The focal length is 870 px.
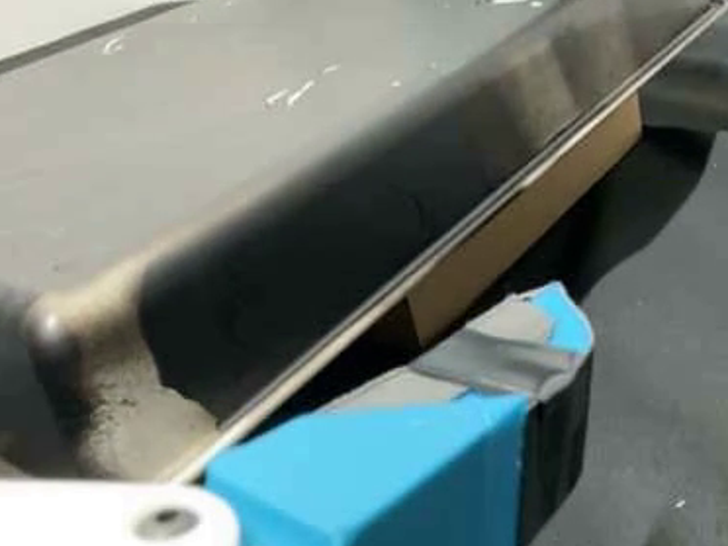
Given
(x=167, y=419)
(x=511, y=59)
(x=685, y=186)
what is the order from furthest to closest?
(x=685, y=186), (x=511, y=59), (x=167, y=419)

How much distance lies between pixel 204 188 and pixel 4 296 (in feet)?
0.179

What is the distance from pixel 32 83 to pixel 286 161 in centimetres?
20.9

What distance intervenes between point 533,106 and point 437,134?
0.052 m

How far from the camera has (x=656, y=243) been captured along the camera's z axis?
0.361 m

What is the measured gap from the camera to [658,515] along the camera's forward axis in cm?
24.3

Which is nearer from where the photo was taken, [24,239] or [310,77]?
[24,239]

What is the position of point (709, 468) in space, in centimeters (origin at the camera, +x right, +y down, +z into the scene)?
(10.0, 5.6, 25.2)

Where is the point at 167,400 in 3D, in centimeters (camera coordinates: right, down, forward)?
(-4.4, 2.8, 20.3)

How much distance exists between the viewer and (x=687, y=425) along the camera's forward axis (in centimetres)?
26.9

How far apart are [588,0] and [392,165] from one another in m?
0.128

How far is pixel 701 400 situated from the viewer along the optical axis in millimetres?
277

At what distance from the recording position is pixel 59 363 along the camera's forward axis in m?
0.191

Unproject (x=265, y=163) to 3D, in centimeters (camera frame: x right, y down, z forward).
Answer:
(-2.7, -3.0, 23.9)

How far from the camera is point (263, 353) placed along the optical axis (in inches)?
8.66

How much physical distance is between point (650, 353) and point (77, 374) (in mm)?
195

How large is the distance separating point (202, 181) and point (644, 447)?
154 mm

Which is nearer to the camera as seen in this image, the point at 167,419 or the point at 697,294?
the point at 167,419

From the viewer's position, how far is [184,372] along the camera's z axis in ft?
0.674

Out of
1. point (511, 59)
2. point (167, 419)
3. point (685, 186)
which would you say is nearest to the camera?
point (167, 419)

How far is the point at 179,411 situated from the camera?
20.5 cm

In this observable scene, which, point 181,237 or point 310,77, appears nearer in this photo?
point 181,237

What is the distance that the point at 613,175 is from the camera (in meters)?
0.423
